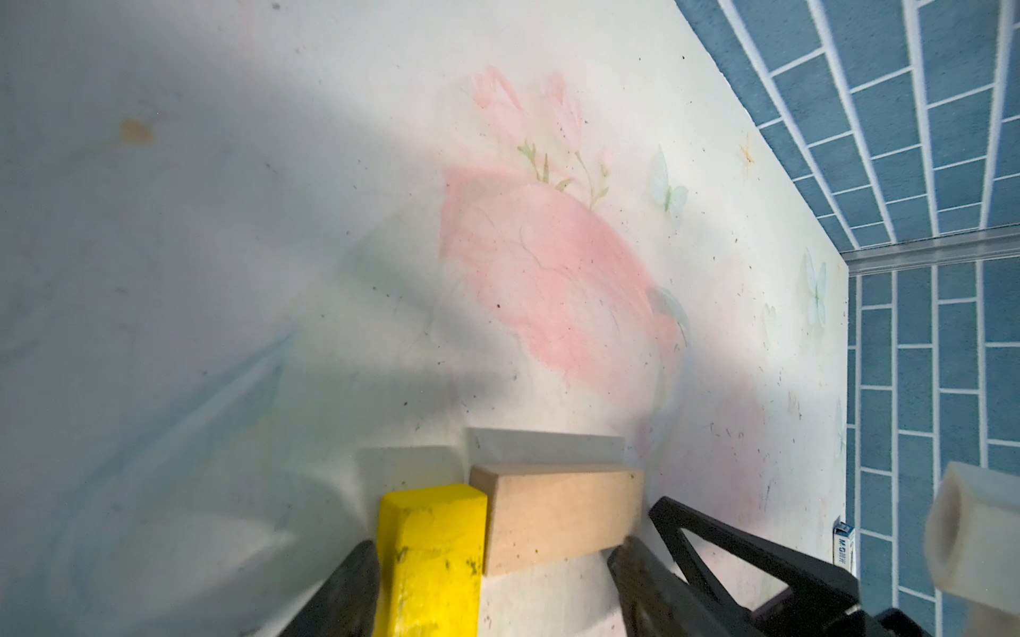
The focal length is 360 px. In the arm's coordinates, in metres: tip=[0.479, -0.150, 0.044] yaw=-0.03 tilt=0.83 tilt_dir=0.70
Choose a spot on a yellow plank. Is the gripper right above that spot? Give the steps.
Yellow plank: pixel (429, 550)
Going straight down, the gripper lands at: (465, 522)
Gap right in the picture: about -0.011 m
Gap up in the picture: about -0.004 m
Picture right, in the arm's axes = (cos(yaw), sin(yaw)) = (cos(-0.03), sin(-0.03)) = (1.000, -0.030)
Picture up, in the arm's axes = (-sin(yaw), cos(yaw)) = (0.030, 1.000)
Move = gap right * picture right + gap up * picture up = -0.011 * (1.000, -0.030) + (-0.004) * (0.030, 1.000) = (-0.011, -0.004) m
Goal = tip + move = (0.479, -0.150) + (-0.011, -0.004) = (0.468, -0.154) m
Length of the move = sqrt((-0.011)^2 + (-0.004)^2) = 0.012 m
Lined up (within 0.02 m)? 0.012 < 0.02, so yes
